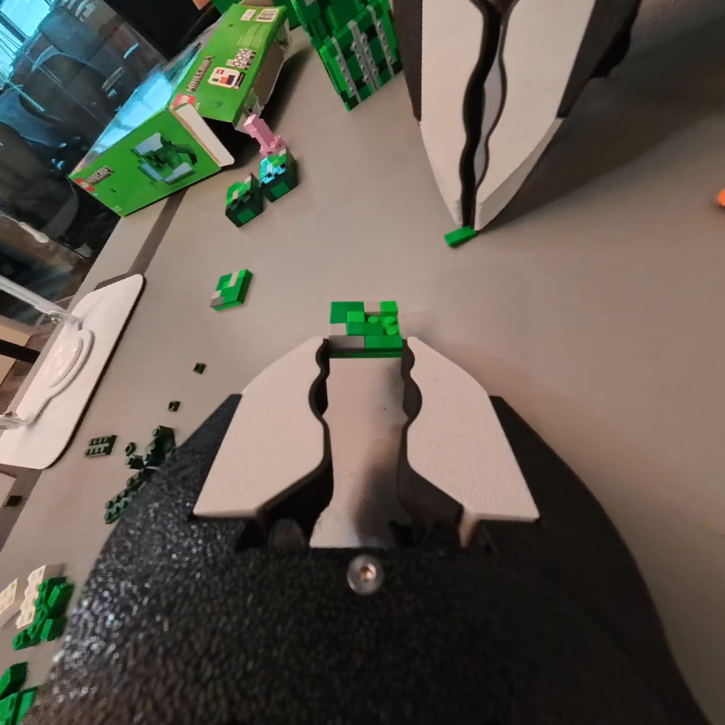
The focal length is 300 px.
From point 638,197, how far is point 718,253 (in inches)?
1.64

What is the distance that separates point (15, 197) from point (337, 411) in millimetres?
3499

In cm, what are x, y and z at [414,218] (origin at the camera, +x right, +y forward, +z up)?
(3.4, 20.0, 9.5)

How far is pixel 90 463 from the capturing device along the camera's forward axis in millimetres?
256

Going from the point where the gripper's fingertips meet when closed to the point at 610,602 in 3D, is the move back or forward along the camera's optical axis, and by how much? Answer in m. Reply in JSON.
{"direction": "back", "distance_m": 0.094}

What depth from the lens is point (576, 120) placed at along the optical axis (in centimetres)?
17.3

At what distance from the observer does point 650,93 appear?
158mm

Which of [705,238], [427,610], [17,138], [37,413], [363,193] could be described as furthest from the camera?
[17,138]

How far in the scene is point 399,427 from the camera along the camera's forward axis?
0.147 meters

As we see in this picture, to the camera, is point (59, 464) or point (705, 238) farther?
point (59, 464)

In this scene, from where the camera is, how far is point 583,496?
6.6 cm

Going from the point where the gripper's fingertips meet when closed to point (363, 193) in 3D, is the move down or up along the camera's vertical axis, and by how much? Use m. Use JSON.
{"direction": "up", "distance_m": 0.122}

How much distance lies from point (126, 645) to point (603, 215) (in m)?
0.209

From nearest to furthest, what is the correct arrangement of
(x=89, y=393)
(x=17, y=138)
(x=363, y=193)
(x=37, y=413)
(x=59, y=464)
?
(x=363, y=193) < (x=59, y=464) < (x=89, y=393) < (x=37, y=413) < (x=17, y=138)

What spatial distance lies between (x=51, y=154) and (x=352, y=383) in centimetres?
388.3

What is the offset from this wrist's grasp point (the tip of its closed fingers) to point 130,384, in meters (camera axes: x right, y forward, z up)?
(-0.215, 0.137, -0.029)

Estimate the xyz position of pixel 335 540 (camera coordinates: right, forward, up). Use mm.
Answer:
(-12, 139, -82)

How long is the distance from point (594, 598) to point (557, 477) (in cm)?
2.4

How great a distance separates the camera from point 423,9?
124mm

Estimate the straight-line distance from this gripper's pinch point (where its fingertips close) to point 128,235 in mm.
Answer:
515

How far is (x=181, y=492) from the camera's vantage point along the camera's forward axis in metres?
0.065

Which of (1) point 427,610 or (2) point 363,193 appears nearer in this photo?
(1) point 427,610

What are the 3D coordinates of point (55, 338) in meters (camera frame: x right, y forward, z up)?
(-0.426, 0.422, 0.033)

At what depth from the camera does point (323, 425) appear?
8.3 centimetres

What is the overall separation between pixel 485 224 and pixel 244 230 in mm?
234

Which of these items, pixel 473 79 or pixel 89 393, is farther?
pixel 89 393

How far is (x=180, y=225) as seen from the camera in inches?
15.11
